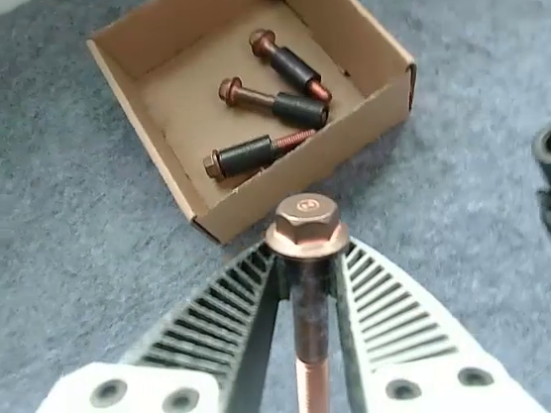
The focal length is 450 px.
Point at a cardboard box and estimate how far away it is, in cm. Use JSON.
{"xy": [165, 55], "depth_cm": 32.8}
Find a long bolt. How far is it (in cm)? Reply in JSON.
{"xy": [307, 234], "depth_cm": 11.0}
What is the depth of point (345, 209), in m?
0.280
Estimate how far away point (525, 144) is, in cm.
28.0
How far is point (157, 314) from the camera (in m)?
0.270
